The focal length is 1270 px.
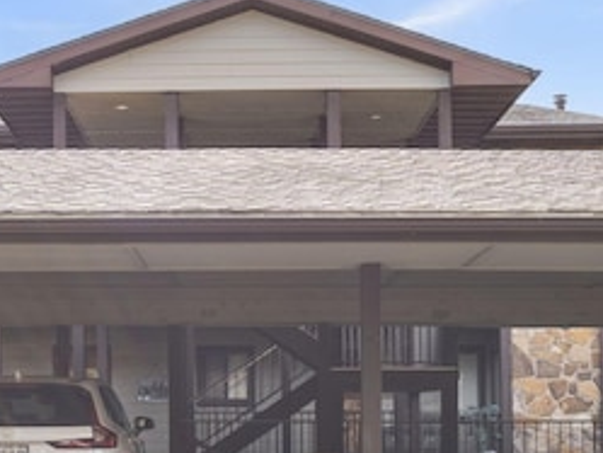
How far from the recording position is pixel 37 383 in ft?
35.4

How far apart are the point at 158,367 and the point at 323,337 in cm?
444

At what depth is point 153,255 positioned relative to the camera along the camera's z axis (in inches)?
429

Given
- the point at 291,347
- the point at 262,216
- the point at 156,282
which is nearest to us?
the point at 262,216

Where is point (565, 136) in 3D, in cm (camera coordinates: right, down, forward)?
(413, -140, 2013)

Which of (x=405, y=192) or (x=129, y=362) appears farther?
(x=129, y=362)

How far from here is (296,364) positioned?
68.1ft

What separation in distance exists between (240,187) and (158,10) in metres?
7.63

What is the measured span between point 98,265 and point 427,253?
3174mm

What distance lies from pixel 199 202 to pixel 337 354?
9.99m

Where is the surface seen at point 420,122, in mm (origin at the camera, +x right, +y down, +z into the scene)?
(1779, -1563, 19251)

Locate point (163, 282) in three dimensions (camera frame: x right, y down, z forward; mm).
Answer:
(-1464, 591, 13436)

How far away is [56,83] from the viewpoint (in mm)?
17233

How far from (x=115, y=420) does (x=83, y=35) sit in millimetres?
7200

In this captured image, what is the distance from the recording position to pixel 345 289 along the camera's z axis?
14101mm

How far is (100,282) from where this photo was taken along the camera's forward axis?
523 inches

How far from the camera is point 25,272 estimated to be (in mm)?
12464

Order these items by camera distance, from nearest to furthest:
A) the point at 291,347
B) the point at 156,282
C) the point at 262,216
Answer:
the point at 262,216
the point at 156,282
the point at 291,347

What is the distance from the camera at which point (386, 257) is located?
10765 mm

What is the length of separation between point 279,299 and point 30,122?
19.9 feet

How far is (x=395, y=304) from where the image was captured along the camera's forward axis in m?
14.7

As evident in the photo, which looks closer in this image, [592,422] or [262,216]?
[262,216]

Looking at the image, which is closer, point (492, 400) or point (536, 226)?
point (536, 226)
